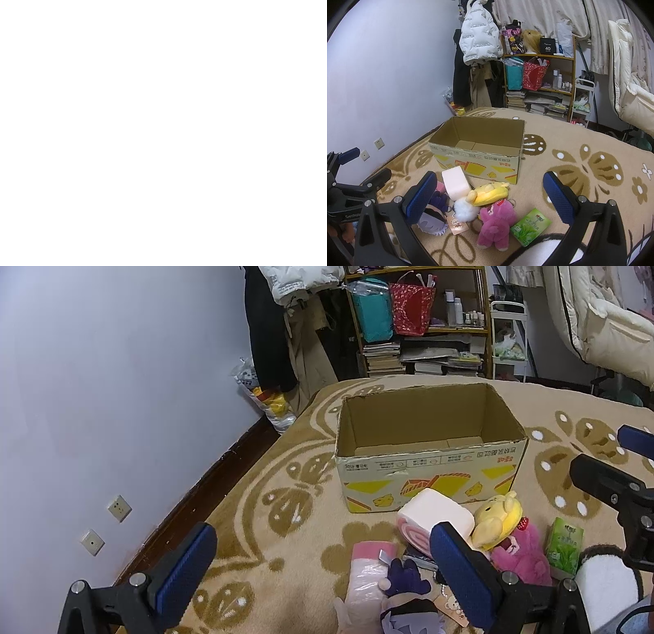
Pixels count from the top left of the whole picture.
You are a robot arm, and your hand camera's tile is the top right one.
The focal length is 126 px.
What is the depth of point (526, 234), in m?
0.18
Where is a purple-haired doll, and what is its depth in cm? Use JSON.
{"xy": [433, 221], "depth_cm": 20.4}
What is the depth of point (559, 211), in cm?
6.9
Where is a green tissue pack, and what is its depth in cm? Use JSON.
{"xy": [530, 226], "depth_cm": 19.5}
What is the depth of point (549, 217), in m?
0.22
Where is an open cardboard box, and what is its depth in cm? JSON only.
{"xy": [478, 155], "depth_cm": 27.8}
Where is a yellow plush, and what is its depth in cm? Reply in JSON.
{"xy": [488, 193], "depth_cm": 22.8}
